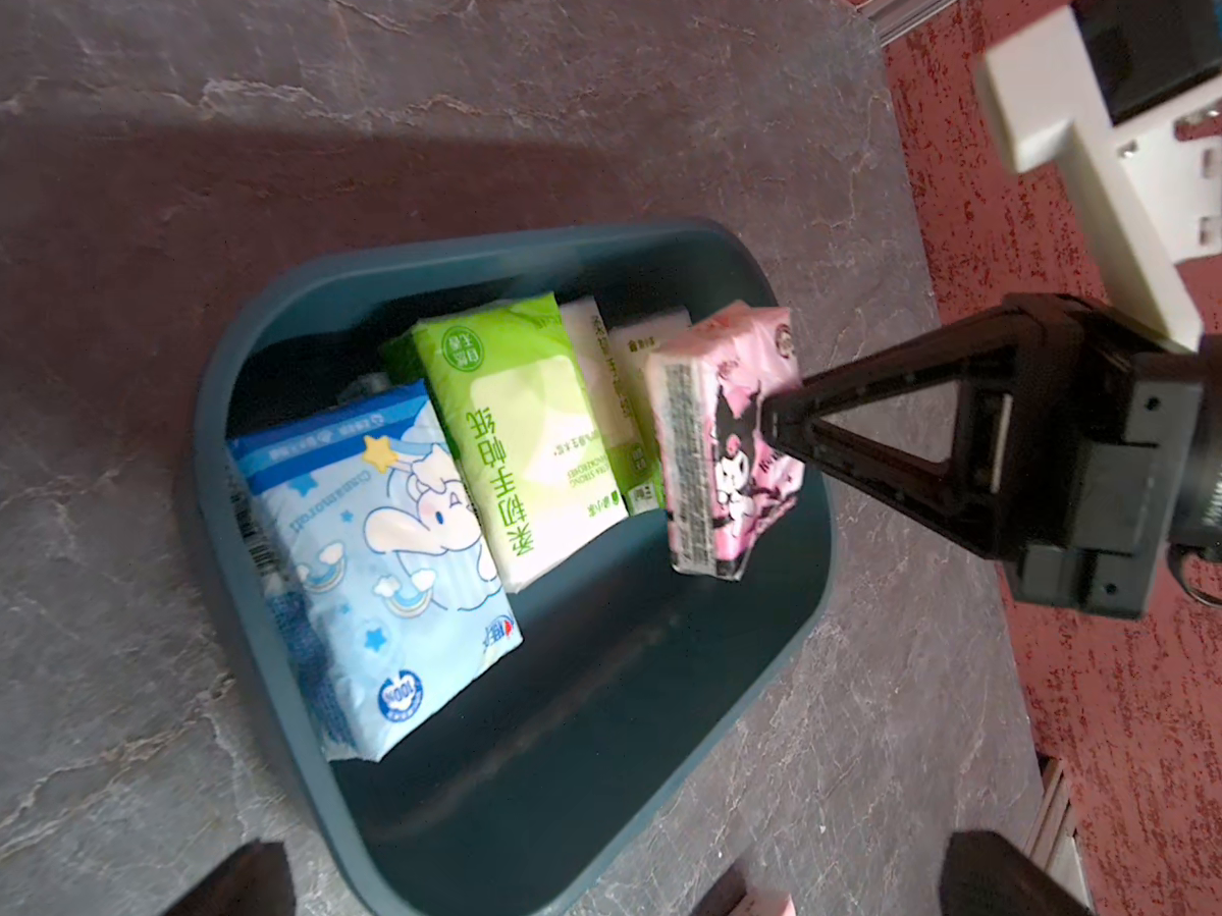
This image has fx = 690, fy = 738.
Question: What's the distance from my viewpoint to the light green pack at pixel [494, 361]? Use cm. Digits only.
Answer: 19.6

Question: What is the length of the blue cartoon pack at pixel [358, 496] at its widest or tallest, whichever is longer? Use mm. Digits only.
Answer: 71

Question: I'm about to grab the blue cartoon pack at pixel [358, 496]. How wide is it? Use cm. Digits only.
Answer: 4.7

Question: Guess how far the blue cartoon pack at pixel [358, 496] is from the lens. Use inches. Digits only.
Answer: 6.3

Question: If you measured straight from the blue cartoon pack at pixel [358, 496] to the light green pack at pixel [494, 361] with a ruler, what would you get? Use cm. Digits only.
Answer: 5.7

